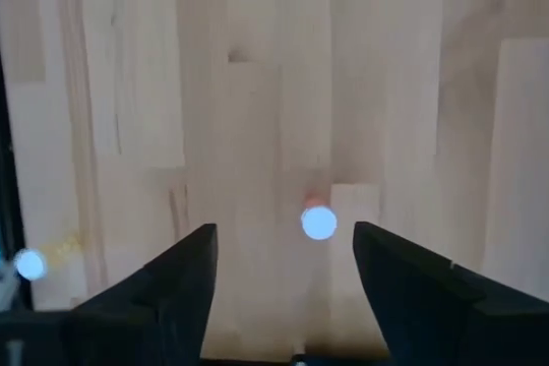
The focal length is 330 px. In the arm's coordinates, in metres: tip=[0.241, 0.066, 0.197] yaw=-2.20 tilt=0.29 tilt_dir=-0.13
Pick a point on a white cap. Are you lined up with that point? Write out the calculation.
White cap: pixel (319, 218)
Spot straight below the gripper: (299, 179)
Gap right in the picture ≈ 0.017 m
Gap up in the picture ≈ -0.023 m
Picture right, in the arm's axes = (cos(yaw), sin(yaw)) = (cos(-2.20), sin(-2.20)) = (-0.589, -0.808)
Picture up, in the arm's axes = (-sin(yaw), cos(yaw)) = (0.808, -0.589)
Move = gap right × picture right + gap up × picture up = 0.017 × (-0.589, -0.808) + (-0.023) × (0.808, -0.589) = (-0.029, 0.000) m
New position = tip + move = (0.241, 0.066) + (-0.029, 0.000) = (0.212, 0.066) m
Length of the move = √((-0.029)² + 0.000²) = 0.029 m
Lined up (within 0.02 m)? 0.029 ≥ 0.02, so no
